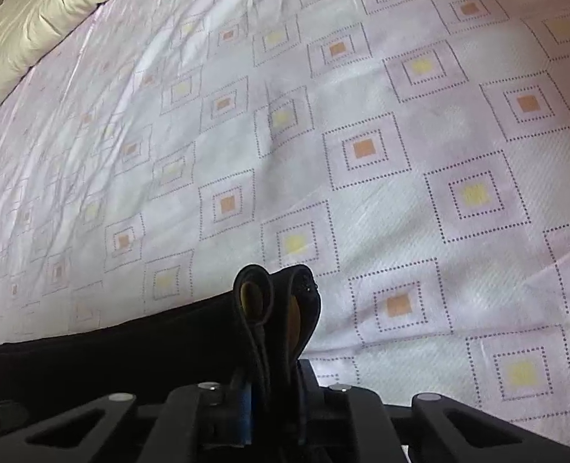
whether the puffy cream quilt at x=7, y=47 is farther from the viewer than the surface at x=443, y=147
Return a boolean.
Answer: true
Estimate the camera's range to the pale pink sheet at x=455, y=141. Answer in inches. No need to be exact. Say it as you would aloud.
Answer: seven inches
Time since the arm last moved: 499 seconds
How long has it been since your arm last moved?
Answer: It has been 499 seconds since my arm last moved.
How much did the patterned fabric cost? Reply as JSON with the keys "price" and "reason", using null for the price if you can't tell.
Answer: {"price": null, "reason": "I can't tell what the fabric cost from a photo."}
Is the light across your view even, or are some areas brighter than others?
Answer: It is uneven, with some areas of the view brighter than others.
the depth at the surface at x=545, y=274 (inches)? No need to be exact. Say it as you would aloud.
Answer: five inches
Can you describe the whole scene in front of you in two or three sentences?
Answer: A pale fabric printed with nested dotted squares, with orange or yellow centres, covers most of the view. Dark parts, including an upright black piece with a looped, folded-looking top, are at the bottom. Part of a puffy cream item shows in the top left corner.
